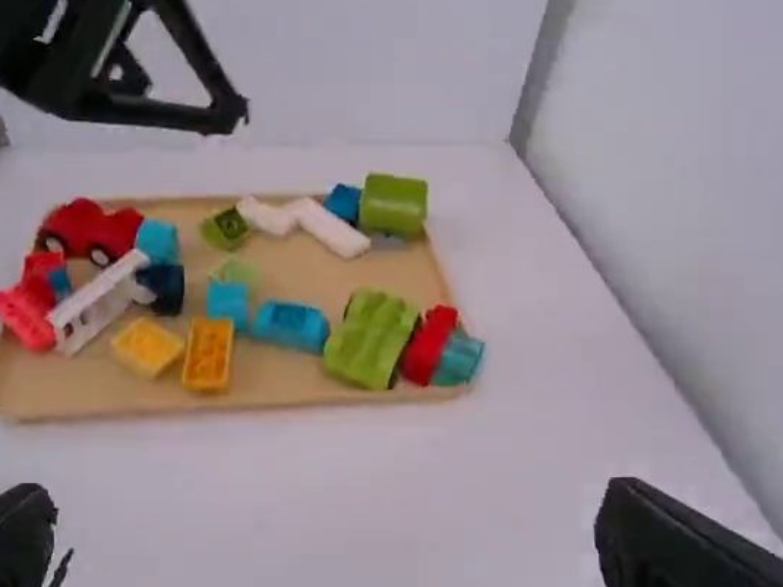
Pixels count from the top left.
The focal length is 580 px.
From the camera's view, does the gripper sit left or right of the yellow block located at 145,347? Right.
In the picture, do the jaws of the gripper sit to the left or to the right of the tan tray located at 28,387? Right.
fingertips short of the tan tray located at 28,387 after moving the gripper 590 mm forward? No.
